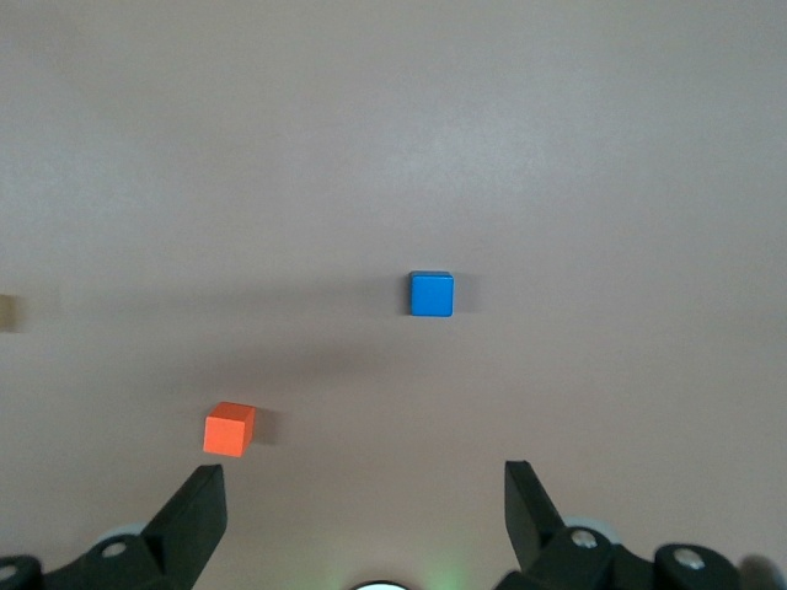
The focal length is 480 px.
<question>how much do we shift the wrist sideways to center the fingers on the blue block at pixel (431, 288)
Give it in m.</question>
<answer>Right by 0.056 m.</answer>
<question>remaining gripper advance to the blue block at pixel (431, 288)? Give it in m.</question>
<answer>0.410 m.</answer>
